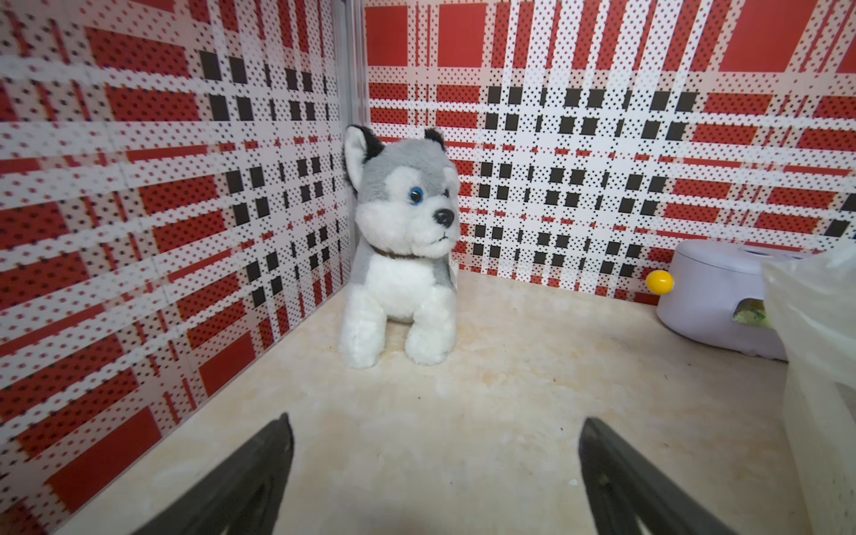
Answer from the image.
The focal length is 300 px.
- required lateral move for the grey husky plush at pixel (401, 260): Left.
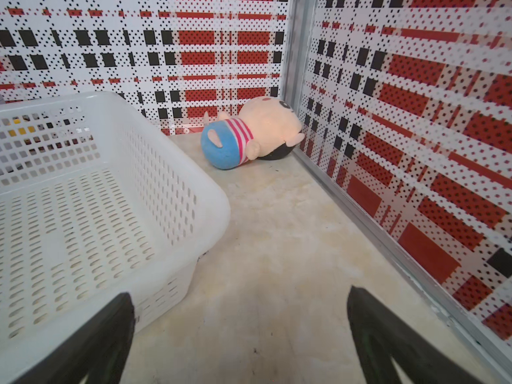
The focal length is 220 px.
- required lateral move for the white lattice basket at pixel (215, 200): Left.
